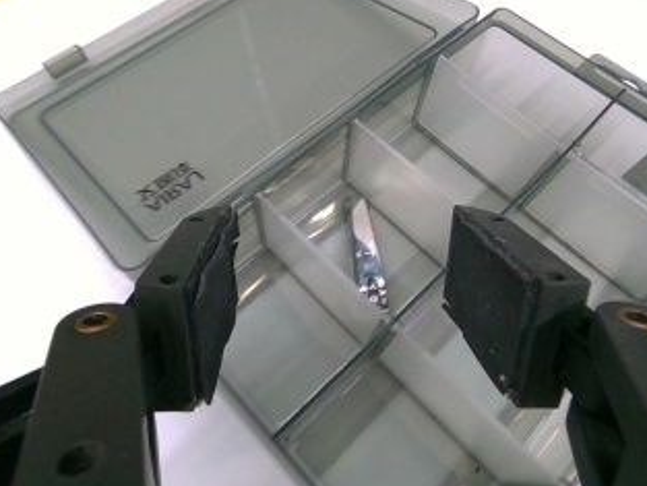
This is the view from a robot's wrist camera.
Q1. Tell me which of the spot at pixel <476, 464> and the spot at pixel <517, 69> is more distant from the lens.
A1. The spot at pixel <517, 69>.

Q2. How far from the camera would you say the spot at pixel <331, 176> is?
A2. About 8.1 inches.

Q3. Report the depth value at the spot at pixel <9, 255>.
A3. About 7.2 inches.

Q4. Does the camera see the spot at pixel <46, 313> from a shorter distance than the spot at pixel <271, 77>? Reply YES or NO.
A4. YES.

